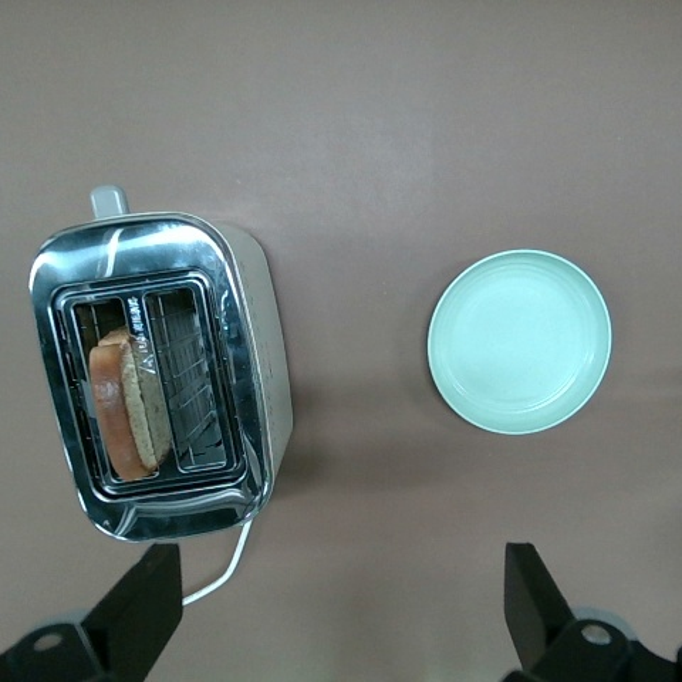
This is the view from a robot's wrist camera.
Prompt: If you measured both the slice and the plate at (522, 326), which would turn out narrower?
Response: slice

Prompt: To reach the toaster, does the plate at (522, 326) need to go left or right, judging by the image?
Response: left

Prompt: Taking the slice as the starting point, is the toaster up or down in the frame?
Response: up

Prompt: The slice stays where it is. Does the plate at (522, 326) need to be moved left or right to reach it?
Response: left

Prompt: depth relative to the camera, the toaster vs the plate at (522, 326): farther or closer?
Response: closer

Prompt: does moving the plate at (522, 326) to the slice mean bringing it closer to the camera or farther from the camera?
Response: closer

